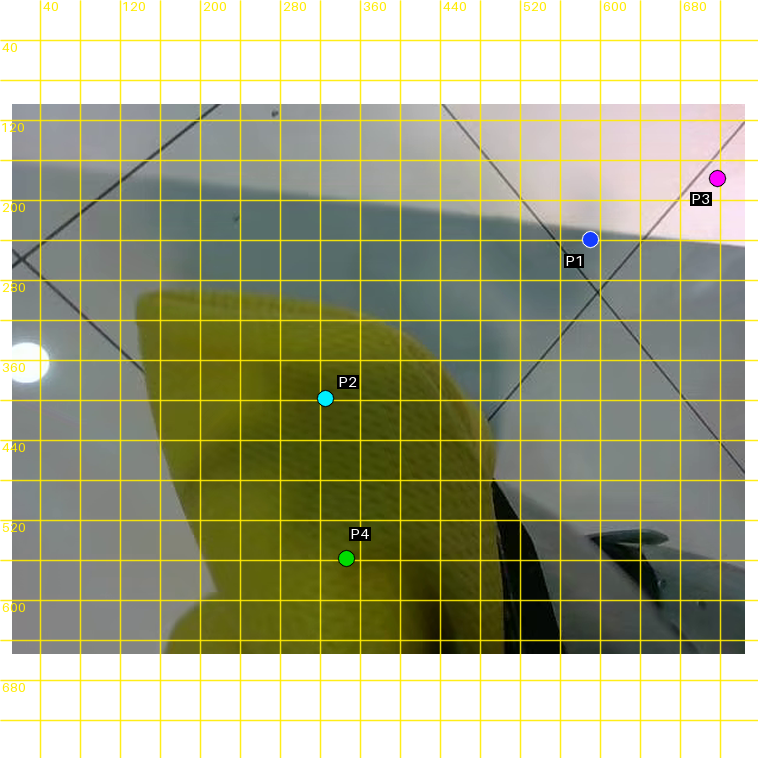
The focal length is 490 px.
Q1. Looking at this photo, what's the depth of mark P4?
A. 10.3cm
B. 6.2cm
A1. B

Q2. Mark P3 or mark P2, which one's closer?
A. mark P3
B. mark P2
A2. B

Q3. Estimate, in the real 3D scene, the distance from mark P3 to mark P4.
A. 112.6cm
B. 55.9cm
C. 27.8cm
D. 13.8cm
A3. A

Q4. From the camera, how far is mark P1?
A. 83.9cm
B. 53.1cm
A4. A

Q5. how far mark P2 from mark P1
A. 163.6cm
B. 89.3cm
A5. B

